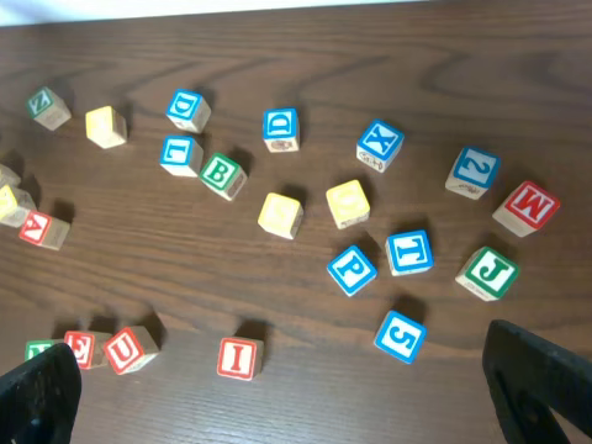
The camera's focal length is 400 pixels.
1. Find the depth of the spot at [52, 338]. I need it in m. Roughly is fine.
0.38m
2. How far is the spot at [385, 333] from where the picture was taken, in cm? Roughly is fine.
31cm
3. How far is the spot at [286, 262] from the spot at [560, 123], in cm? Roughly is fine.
27cm
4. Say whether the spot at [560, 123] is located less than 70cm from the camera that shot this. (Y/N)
Y
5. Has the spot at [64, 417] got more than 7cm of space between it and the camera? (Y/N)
Y
